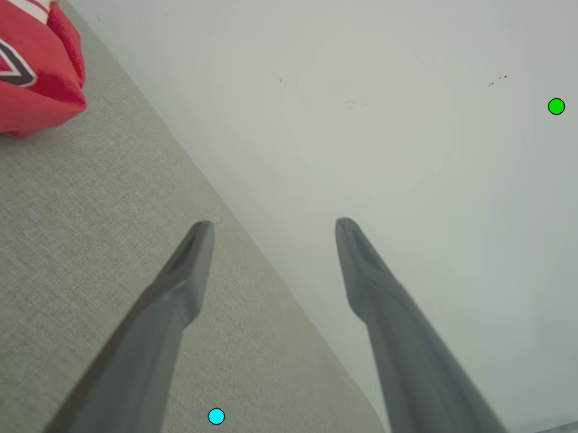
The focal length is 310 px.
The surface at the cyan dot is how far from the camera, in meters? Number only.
0.253

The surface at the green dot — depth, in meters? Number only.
0.577

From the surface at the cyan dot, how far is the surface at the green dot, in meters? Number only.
0.776

